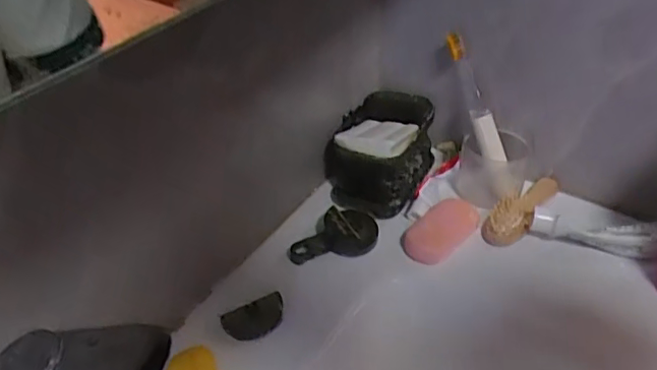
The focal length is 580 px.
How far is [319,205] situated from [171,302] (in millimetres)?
190

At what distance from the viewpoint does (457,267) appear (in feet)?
1.893

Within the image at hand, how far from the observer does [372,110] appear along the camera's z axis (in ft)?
2.234

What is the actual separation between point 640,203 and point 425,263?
241 millimetres

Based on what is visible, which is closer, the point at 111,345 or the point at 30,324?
the point at 111,345

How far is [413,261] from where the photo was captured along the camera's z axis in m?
0.584

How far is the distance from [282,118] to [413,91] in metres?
0.160

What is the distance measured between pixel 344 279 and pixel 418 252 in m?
0.080

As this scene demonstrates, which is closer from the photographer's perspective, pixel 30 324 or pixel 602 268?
pixel 30 324

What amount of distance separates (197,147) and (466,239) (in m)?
0.386

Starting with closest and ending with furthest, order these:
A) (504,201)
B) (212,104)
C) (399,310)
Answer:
(399,310) < (504,201) < (212,104)

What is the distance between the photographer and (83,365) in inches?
11.45

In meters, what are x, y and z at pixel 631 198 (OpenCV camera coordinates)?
(0.319, 0.014, 0.612)

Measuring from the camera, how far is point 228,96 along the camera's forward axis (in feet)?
2.349

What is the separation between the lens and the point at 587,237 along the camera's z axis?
1.895 feet

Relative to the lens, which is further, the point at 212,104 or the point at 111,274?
the point at 212,104

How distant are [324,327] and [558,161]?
1.022 ft

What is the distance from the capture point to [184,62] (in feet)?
2.263

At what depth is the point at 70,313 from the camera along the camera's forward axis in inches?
18.92

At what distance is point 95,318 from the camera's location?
1.606 feet

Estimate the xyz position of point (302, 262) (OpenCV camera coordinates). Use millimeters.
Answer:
(-26, 78, 582)

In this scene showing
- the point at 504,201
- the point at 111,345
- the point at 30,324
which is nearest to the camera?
the point at 111,345

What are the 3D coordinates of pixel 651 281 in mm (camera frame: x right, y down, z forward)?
(311, 92, 558)
